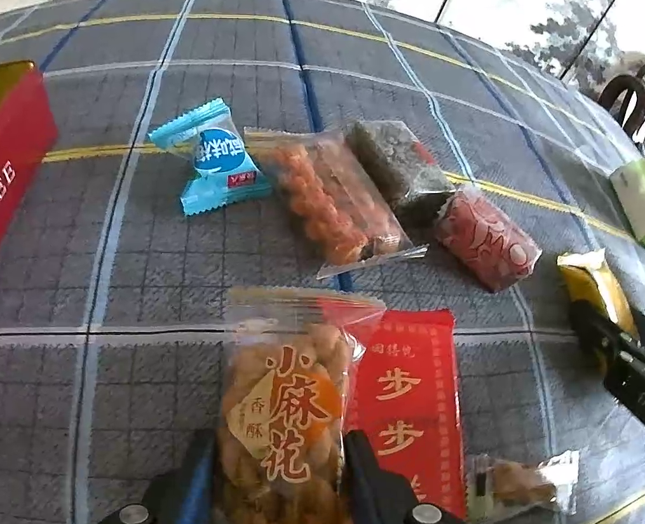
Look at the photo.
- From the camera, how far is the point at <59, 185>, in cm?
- 16.5 cm
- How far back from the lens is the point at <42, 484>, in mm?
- 93 mm
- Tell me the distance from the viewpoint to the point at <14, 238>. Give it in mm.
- 142 mm
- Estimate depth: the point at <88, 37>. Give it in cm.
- 26.4 cm
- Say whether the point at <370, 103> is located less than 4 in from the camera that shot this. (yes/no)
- no
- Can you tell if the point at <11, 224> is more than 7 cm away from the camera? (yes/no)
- yes
